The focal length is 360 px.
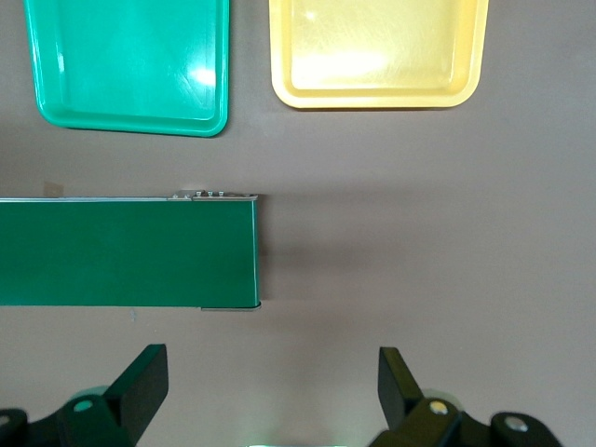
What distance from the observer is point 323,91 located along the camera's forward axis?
0.480 metres

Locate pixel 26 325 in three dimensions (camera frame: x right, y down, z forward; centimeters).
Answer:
(-45.0, 16.5, 58.6)

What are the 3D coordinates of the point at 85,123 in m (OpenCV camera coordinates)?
(-0.289, -0.137, 0.480)

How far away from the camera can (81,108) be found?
19.48 inches

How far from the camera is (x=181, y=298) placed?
49.2 cm

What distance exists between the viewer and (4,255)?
47.8 cm

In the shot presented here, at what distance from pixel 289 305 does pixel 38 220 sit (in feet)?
1.200

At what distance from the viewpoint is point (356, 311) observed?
57.2 cm

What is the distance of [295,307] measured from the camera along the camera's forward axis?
572 millimetres

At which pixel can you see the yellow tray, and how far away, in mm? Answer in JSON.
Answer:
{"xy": [378, 51], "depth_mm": 472}

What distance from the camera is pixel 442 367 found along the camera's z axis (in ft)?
1.962

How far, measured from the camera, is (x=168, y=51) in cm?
47.5

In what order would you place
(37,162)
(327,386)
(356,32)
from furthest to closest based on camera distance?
1. (327,386)
2. (37,162)
3. (356,32)

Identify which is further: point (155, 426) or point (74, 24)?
point (155, 426)

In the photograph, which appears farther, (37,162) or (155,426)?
(155,426)

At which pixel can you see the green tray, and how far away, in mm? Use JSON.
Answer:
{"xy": [131, 66], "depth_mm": 481}

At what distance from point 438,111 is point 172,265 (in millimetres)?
417

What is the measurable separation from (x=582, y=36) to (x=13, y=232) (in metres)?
0.787

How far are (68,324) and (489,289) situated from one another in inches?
26.73
